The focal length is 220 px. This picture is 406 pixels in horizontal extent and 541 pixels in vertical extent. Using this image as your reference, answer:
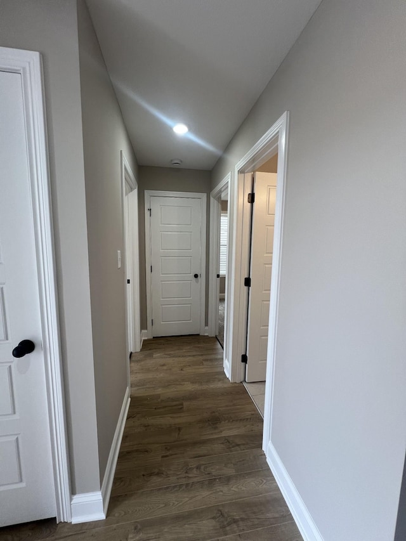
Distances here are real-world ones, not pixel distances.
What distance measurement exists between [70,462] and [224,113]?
250cm

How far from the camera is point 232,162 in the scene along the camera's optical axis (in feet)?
7.43

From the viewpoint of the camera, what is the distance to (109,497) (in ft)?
4.09

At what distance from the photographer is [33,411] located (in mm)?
1067

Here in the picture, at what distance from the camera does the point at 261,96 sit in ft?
5.18

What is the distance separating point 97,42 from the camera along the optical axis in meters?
1.18

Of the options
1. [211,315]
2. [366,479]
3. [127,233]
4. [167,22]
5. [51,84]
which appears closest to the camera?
[366,479]

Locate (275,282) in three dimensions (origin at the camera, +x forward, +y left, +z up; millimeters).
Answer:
(1396, -452, -76)

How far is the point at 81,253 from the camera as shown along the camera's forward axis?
3.30 ft

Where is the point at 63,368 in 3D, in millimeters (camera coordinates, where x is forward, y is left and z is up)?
(1048, 659, -463)

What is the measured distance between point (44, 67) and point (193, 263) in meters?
2.65

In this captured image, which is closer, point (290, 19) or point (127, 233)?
point (290, 19)

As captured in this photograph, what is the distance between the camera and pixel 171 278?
3.38 meters

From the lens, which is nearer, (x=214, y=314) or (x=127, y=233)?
(x=127, y=233)

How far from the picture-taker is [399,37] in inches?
25.9

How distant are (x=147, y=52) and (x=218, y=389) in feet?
8.70

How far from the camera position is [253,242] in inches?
84.7

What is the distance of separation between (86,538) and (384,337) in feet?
5.30

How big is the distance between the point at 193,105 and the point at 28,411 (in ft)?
7.22

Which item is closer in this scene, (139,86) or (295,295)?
(295,295)

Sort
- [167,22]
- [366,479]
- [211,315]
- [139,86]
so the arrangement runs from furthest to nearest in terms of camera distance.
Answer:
[211,315] > [139,86] > [167,22] > [366,479]

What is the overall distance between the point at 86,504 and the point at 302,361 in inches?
52.3

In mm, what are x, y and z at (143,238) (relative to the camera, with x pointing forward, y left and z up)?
(3199, 853, 456)
